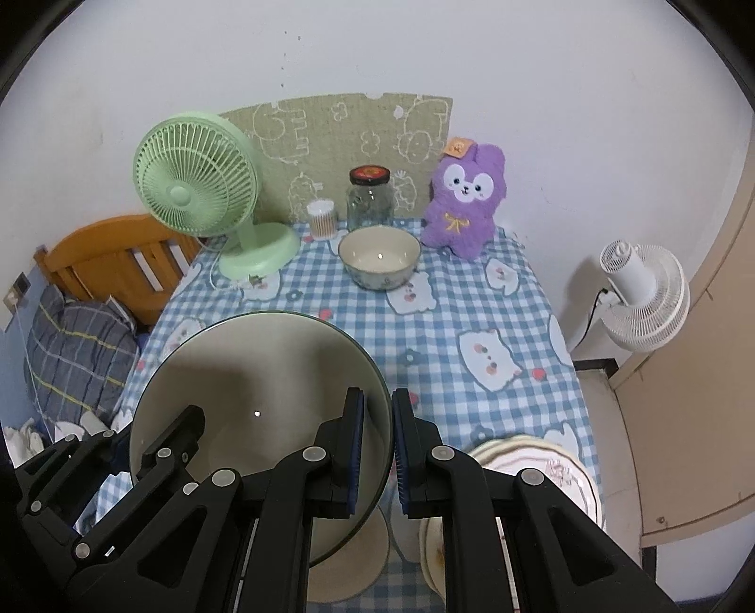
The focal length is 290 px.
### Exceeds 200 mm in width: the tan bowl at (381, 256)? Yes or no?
no

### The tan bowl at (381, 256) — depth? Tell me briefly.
The z-distance from the camera to the tan bowl at (381, 256) is 478 mm.

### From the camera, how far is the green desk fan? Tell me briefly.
From where the picture was taken, the green desk fan is about 290 mm away.

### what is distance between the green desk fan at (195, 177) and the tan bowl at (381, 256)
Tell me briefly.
From the green desk fan at (195, 177) to the tan bowl at (381, 256) it is 318 mm.

